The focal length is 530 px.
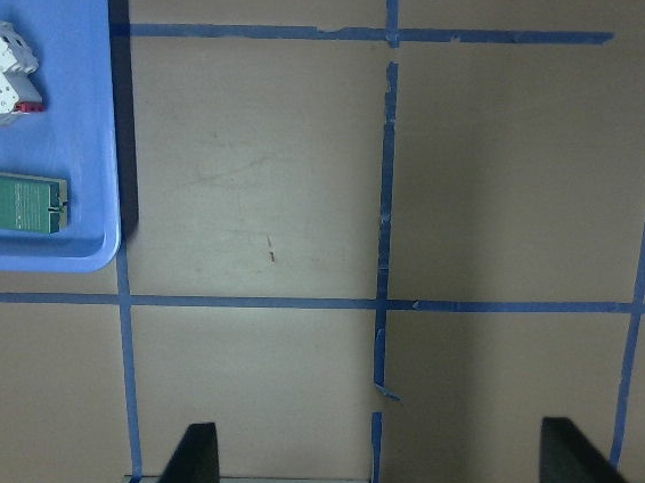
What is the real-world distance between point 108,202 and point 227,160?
0.11 metres

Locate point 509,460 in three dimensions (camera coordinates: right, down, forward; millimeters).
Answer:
(189, 222, 528)

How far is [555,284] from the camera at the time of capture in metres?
0.48

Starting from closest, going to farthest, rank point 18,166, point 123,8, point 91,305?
point 123,8
point 18,166
point 91,305

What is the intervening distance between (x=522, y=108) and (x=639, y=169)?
0.12 meters

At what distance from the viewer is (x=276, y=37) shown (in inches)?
17.32

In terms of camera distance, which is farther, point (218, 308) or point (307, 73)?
point (218, 308)

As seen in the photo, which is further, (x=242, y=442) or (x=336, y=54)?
(x=242, y=442)

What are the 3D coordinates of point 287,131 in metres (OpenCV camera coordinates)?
(-0.030, -0.095, 0.458)

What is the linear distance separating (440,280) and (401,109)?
159mm

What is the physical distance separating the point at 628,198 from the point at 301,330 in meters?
0.32

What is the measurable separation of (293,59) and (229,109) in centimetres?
6.9

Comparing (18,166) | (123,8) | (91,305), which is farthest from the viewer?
(91,305)

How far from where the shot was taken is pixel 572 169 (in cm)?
46.0

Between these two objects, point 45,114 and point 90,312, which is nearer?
point 45,114

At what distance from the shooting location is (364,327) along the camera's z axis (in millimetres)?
498

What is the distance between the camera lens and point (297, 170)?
46.5 cm

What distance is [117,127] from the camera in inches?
18.01

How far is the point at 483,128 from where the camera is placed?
0.45 m

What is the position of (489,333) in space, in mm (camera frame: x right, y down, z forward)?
(159, 87, 497)

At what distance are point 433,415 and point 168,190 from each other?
0.33 metres

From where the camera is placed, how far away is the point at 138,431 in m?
0.53

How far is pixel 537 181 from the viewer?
1.520 feet
